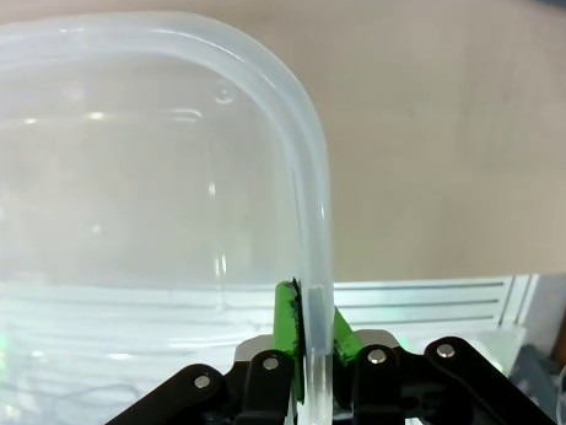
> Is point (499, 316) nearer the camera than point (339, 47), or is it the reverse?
Point (339, 47).
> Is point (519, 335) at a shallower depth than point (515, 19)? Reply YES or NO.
NO.
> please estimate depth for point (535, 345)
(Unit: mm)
1588 millimeters.
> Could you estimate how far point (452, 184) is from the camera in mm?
364 millimeters.
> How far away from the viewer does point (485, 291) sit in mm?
585 millimeters.
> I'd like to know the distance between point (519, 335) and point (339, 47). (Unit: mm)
540 millimeters.
